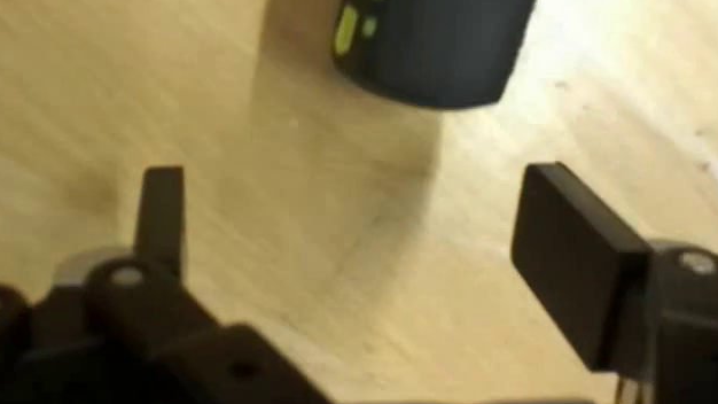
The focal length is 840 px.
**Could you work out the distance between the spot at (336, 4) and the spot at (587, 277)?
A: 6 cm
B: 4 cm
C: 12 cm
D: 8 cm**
D: 8 cm

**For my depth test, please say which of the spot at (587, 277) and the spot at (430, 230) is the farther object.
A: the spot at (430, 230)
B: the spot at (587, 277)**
A: the spot at (430, 230)

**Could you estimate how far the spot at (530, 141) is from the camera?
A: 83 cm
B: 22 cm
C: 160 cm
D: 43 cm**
B: 22 cm

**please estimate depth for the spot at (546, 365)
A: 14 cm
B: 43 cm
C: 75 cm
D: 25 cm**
D: 25 cm

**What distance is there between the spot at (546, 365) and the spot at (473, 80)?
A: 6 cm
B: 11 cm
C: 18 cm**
B: 11 cm

